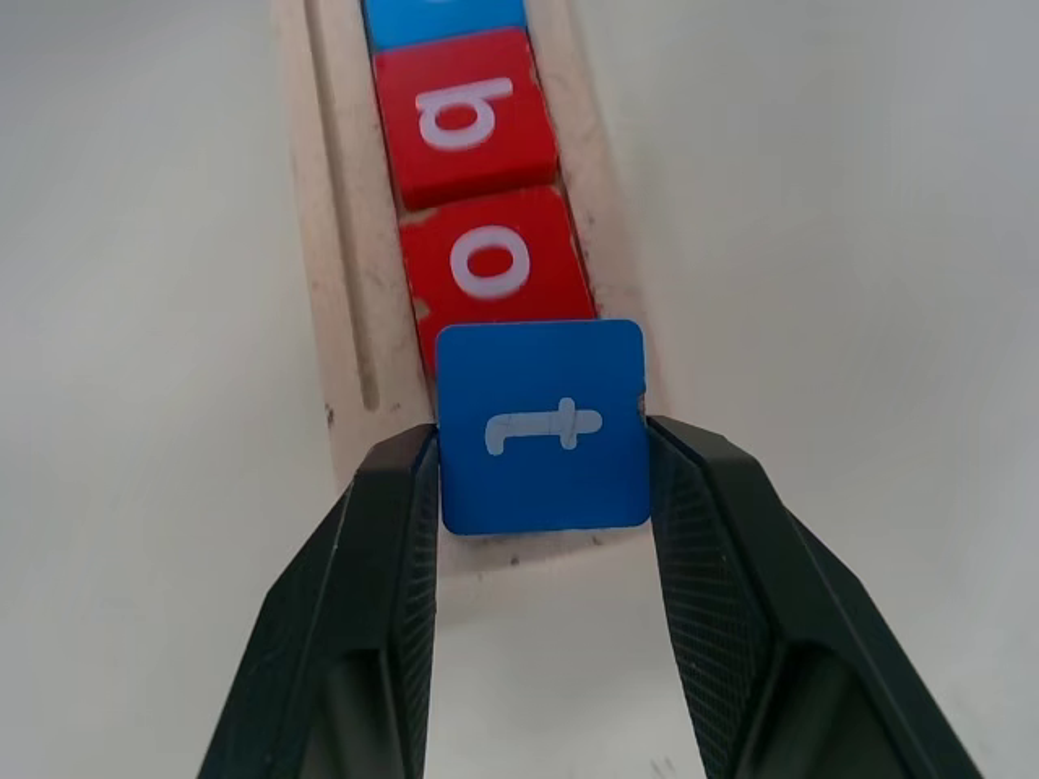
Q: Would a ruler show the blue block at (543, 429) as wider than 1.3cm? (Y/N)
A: Y
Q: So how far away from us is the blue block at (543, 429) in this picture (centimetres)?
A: approx. 9cm
